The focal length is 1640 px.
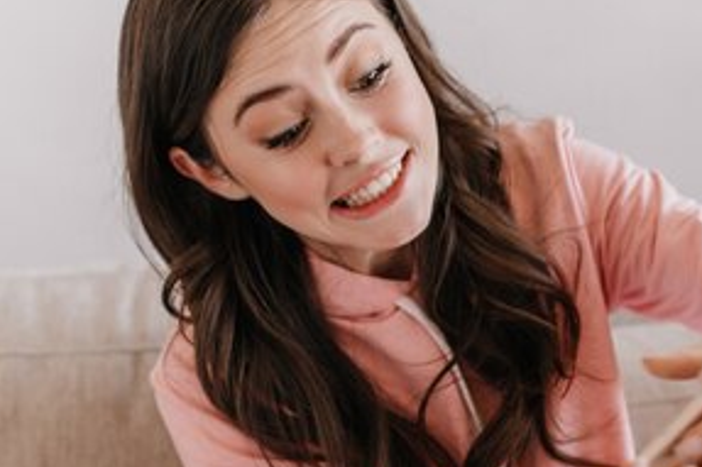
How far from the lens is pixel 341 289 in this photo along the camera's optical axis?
4.36 ft

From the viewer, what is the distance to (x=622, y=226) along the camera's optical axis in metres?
1.37

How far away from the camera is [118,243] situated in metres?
1.92

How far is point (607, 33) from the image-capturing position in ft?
5.93

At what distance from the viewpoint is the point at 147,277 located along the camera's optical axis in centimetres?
164

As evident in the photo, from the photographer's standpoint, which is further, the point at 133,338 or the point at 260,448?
the point at 133,338

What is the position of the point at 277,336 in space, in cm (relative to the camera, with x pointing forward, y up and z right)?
(130, -8, -6)

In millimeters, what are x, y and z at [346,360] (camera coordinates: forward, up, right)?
(1329, -104, -4)

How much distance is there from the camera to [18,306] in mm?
1597

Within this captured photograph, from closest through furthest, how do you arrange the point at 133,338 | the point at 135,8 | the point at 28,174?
1. the point at 135,8
2. the point at 133,338
3. the point at 28,174

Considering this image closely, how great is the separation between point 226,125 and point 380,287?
8.4 inches

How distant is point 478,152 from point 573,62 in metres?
0.52

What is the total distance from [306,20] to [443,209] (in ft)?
0.73

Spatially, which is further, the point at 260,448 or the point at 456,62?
the point at 456,62

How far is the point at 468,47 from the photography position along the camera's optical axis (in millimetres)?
1809

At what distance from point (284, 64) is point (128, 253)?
805 mm

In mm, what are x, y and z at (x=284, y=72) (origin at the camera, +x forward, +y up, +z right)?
(1161, 114, -47)

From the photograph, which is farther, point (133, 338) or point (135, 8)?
point (133, 338)

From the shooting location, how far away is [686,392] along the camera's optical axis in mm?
1562

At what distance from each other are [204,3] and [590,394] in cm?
47

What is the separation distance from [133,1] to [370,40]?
18 centimetres

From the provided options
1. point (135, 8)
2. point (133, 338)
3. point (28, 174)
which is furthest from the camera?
point (28, 174)

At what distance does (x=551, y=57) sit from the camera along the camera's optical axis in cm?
182
